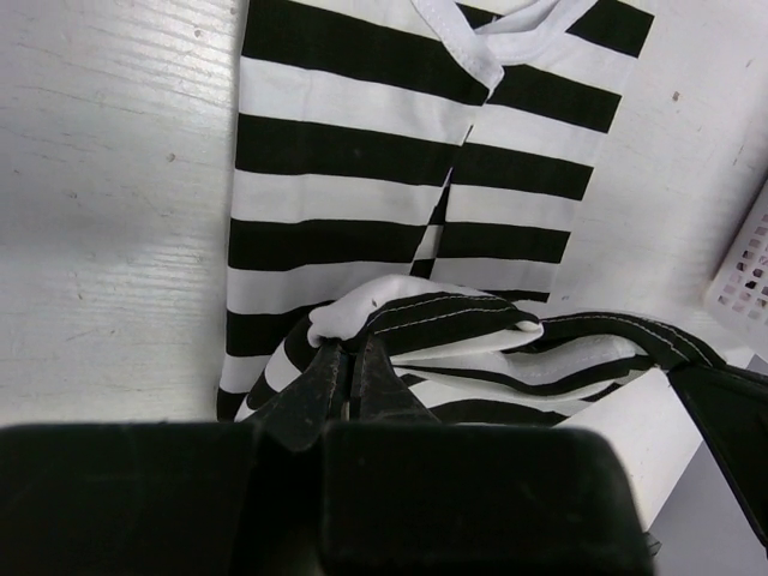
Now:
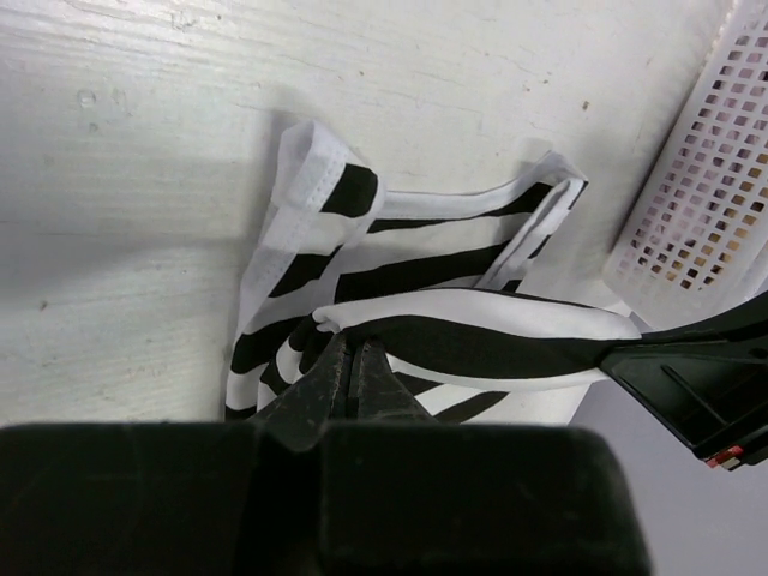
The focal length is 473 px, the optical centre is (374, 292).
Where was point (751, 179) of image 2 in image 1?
out of view
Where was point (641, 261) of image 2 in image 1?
[749, 284]
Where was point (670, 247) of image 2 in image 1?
out of view
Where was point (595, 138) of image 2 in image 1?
[689, 136]
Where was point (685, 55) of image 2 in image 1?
out of view
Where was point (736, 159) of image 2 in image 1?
out of view
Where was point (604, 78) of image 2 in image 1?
[696, 71]
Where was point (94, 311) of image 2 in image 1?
[207, 182]
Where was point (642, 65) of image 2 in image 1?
[742, 65]
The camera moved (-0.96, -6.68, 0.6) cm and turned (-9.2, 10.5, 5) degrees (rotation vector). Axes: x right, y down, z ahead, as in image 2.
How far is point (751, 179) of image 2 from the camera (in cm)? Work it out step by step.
Same point in image 1: out of view, so can't triangulate
Estimated depth ≈ 34.3 cm
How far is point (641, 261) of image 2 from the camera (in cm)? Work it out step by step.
Same point in image 1: (749, 284)
Lens distortion: small
With the camera's turn undone = (749, 284) rotated by (9.2, -10.5, -5) degrees = (625, 186)
Parallax in y = 186 - 261 = -75 px
Pixels from centre = 186 - 292 = -106 px
Depth = (focal length · move down - pixels from centre · move ahead) / parallax = (473 · (-6.68) - (-106) · 0.6) / (-75) = (-3159.64 - (-63.6)) / (-75) = -3096.04 / (-75) = 41.3 cm
